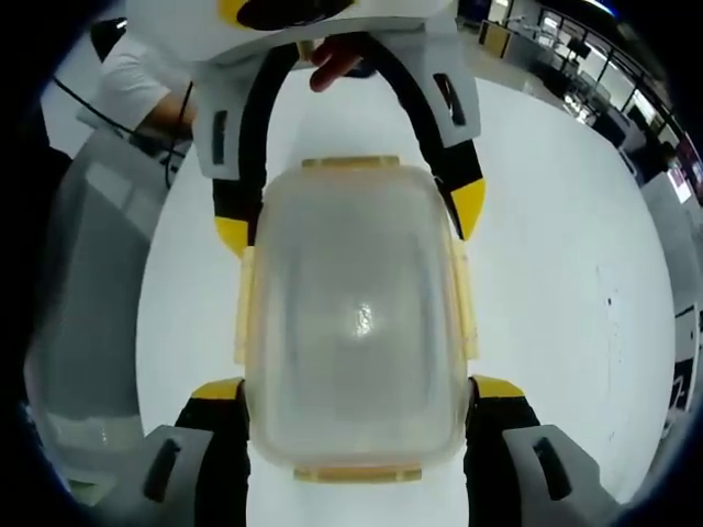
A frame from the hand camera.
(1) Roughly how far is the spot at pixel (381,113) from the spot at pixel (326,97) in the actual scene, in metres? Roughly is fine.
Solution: Roughly 0.10 meters
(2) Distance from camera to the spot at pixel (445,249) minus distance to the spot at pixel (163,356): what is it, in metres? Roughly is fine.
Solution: Roughly -0.03 meters
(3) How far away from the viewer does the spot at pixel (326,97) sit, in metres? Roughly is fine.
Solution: Roughly 0.28 meters
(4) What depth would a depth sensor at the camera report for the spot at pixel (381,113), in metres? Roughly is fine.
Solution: Roughly 0.26 meters
